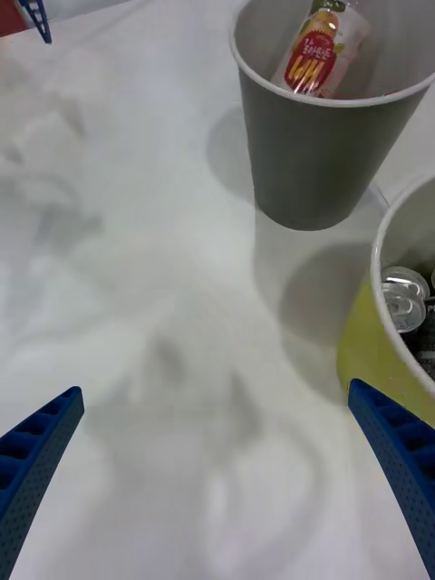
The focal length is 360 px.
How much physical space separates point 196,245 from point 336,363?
0.248 meters

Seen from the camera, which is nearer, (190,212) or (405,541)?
(405,541)

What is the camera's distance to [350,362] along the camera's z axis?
13.90 inches

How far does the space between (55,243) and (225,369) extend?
310 mm

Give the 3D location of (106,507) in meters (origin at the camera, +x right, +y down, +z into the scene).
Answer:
(-0.116, 0.232, 0.381)

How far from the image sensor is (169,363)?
1.462 ft

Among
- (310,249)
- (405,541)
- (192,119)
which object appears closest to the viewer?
(405,541)

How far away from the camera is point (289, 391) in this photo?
0.423m

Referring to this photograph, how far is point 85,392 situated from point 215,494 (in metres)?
0.192

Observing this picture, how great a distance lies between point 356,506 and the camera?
0.374 metres

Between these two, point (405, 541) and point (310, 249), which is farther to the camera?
point (310, 249)

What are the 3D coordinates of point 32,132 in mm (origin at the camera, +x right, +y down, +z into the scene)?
(-314, -277, 609)

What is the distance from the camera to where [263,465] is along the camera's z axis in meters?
0.393

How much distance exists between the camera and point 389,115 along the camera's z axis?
31.7cm

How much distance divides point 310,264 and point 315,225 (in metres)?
0.055

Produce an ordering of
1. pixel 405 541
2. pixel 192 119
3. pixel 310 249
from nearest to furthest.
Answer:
pixel 405 541 < pixel 310 249 < pixel 192 119

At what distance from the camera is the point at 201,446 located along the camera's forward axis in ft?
1.328

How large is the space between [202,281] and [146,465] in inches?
9.34

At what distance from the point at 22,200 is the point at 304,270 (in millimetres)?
443

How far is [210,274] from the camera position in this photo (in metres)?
0.495

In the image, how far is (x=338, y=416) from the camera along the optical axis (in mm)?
408

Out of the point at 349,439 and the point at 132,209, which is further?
the point at 132,209

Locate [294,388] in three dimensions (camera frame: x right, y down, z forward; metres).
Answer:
(0.097, 0.114, 0.424)
